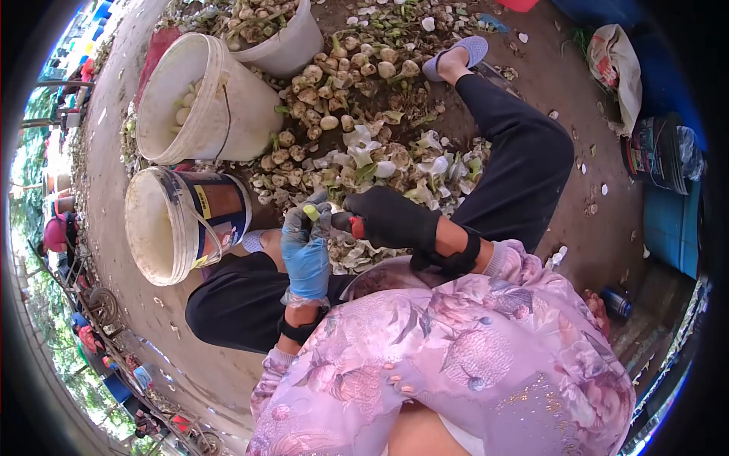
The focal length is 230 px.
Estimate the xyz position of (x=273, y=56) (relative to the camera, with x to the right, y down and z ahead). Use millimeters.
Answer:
(-219, -427, 430)

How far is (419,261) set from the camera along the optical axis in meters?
0.311

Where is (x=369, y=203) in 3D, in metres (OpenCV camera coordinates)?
(0.009, -0.029, 0.265)

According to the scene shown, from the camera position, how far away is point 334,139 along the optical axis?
64.5 cm

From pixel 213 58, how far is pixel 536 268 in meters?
0.632

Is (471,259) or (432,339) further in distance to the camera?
(471,259)

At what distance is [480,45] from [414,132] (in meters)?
0.362

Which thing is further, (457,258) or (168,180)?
(168,180)

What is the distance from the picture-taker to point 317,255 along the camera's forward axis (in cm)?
26.6

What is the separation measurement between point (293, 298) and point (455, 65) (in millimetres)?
626

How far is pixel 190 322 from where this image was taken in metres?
0.296

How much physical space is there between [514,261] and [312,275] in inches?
9.61

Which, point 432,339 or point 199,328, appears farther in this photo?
point 199,328

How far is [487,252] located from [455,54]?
21.34 inches

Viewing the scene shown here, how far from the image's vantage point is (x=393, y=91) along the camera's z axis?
0.564m

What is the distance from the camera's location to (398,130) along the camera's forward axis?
60.8 centimetres

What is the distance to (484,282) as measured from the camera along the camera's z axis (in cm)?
23.2

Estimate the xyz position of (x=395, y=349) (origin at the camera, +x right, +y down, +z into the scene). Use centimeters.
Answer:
(3.4, 12.1, 21.1)

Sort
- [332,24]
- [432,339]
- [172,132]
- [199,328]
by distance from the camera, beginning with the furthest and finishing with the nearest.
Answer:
[332,24] > [172,132] > [199,328] > [432,339]

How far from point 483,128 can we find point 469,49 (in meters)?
0.301

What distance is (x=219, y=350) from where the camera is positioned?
3.004ft

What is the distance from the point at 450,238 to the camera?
241 millimetres

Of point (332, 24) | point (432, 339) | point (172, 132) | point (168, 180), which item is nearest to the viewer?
point (432, 339)
